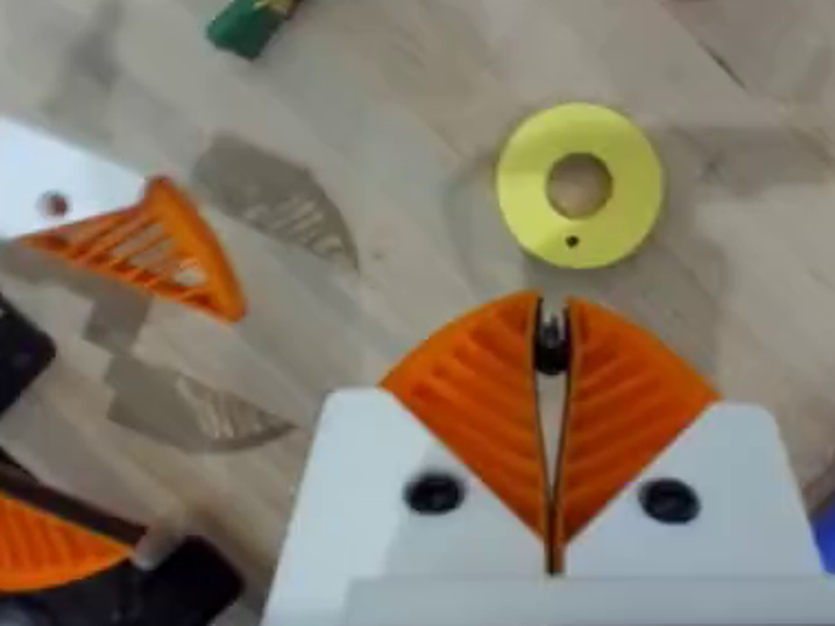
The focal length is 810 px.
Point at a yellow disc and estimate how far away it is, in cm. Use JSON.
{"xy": [574, 129], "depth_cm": 43.0}
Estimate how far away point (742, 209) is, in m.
0.453
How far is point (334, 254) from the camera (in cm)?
45.5
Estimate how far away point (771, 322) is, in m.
0.464
